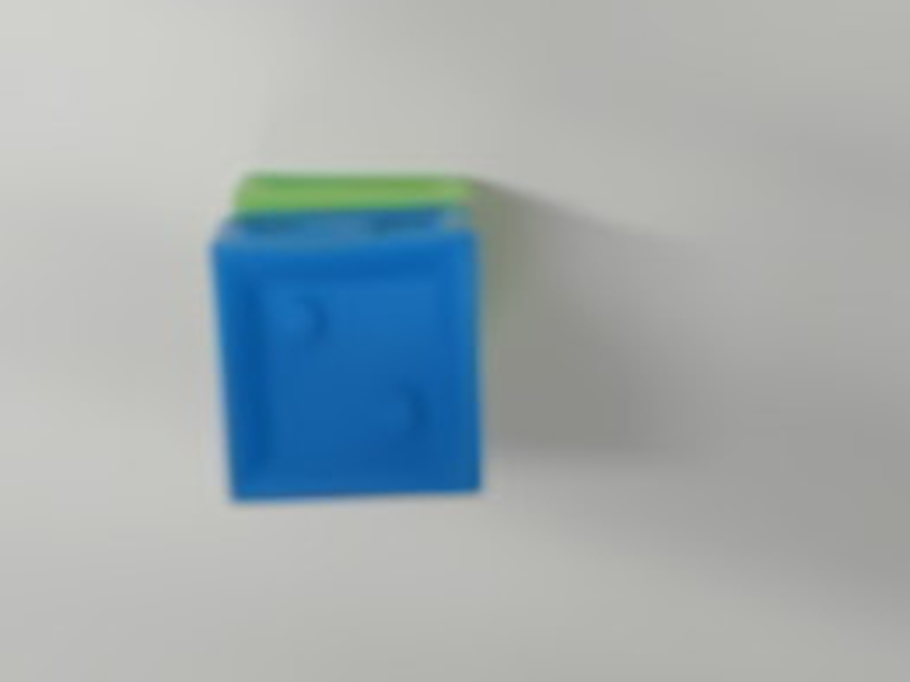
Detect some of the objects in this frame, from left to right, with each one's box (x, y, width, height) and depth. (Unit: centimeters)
- blue block: [214, 210, 269, 290], 36.2 cm
- green block: [234, 175, 238, 42], 41.8 cm

